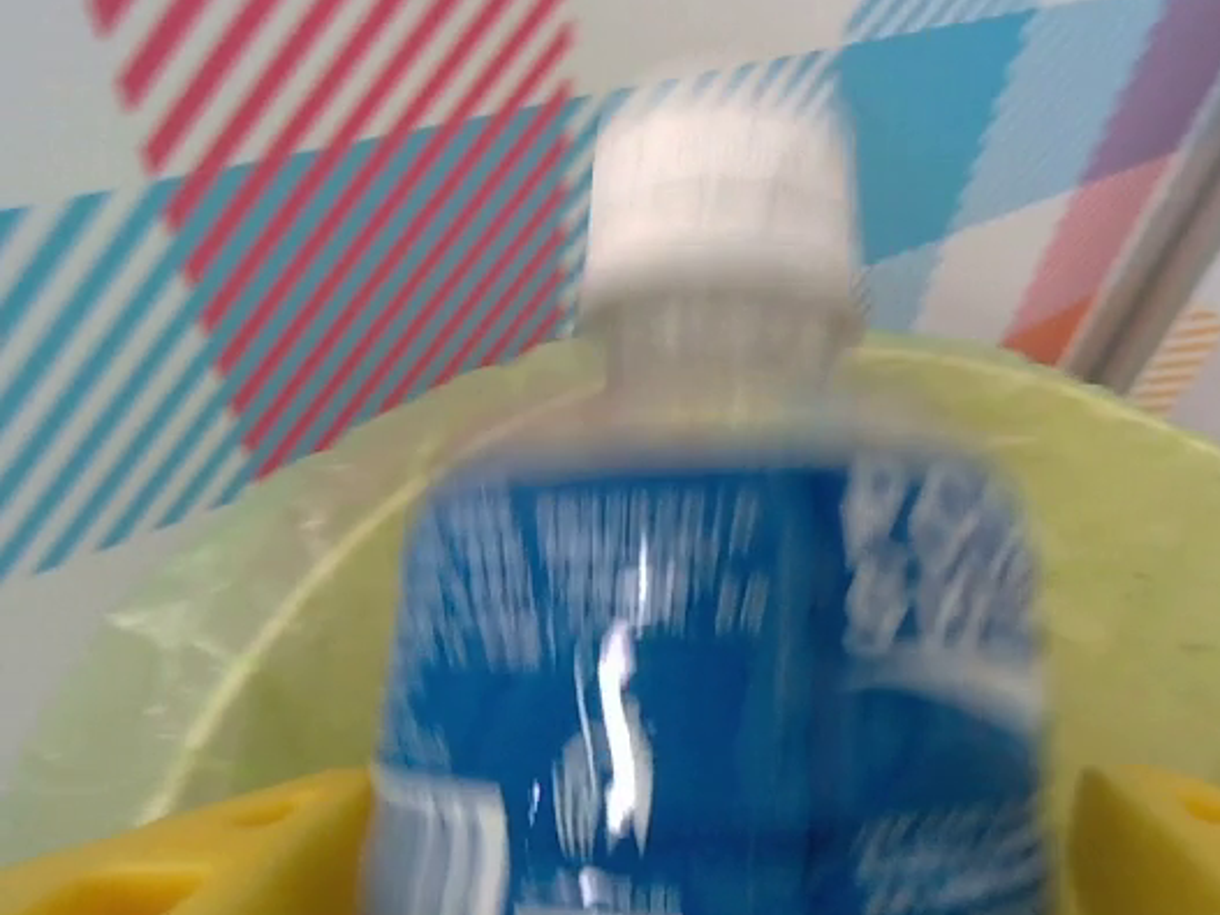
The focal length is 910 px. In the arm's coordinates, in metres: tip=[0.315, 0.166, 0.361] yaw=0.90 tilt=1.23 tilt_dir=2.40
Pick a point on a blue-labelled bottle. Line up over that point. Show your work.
Blue-labelled bottle: at (707, 767)
Going straight down, the gripper lands at: (735, 815)
Gap right in the picture: about -0.007 m
Gap up in the picture: about -0.008 m, after correcting for the viewing angle (in raw pixels, the point is above the landing spot)
Picture right, in the arm's axes = (cos(yaw), sin(yaw)) = (cos(0.90), sin(0.90)) = (0.622, 0.783)
Picture up, in the arm's axes = (-sin(yaw), cos(yaw)) = (-0.783, 0.622)
Move = gap right * picture right + gap up * picture up = -0.007 * (0.622, 0.783) + (-0.008) * (-0.783, 0.622) = (0.002, -0.010) m
New position = tip + move = (0.315, 0.166) + (0.002, -0.010) = (0.317, 0.156) m
Length of the move = sqrt(0.002^2 + (-0.010)^2) = 0.010 m
Lined up to begin with (within 0.02 m)? 0.010 < 0.02, so yes
